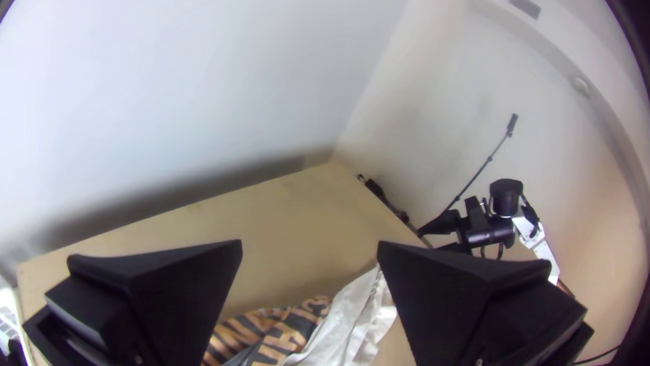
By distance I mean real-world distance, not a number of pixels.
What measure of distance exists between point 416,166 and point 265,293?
1.768 meters

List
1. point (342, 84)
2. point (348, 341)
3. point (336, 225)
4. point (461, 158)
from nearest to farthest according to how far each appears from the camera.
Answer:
point (348, 341) < point (336, 225) < point (342, 84) < point (461, 158)

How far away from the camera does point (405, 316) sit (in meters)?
0.077

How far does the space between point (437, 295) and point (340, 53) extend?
917 millimetres

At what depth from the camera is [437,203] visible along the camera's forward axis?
1847 mm

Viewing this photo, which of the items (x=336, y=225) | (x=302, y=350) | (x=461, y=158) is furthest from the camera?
(x=461, y=158)

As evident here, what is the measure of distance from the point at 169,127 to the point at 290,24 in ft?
1.516

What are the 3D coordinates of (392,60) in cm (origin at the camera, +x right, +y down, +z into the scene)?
(43.2, -65.7, 102.7)

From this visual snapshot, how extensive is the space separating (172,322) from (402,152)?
2.056 m

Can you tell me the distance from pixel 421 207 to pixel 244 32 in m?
1.988

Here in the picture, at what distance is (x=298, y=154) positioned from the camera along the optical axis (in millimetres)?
1106

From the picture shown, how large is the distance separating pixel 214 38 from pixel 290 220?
21.13 inches

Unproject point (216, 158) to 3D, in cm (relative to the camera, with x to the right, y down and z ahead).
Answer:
(-32.6, -10.4, 77.6)

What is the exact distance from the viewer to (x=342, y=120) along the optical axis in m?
1.141

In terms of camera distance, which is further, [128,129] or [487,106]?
[487,106]

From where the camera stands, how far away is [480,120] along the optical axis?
1352 mm

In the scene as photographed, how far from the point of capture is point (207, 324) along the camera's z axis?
2.76 inches

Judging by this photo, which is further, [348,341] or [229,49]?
[229,49]

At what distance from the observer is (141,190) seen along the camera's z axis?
61.9 cm

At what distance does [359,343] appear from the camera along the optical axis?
1.351 feet

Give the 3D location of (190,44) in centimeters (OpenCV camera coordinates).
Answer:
(-28.6, -34.7, 43.5)

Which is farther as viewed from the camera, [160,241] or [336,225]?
[336,225]

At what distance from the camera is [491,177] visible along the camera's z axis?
1.395m
